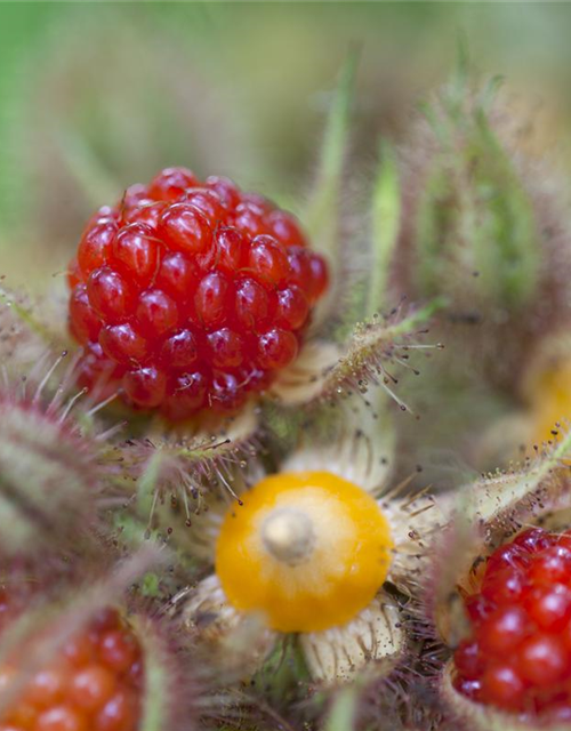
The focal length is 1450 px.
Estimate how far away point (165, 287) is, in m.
0.073
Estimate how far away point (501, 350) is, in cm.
9.0
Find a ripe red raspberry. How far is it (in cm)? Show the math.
Pixel: (190, 294)
Edges: (85, 346), (304, 239)
Apparent size = √((304 - 85)² + (346 - 239)²) = 244 px
Real size ≈ 1.3 cm
Distance from the camera = focal length · real size / apparent size = 1450 · 1.3 / 244 = 7.7 cm
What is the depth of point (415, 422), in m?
0.086
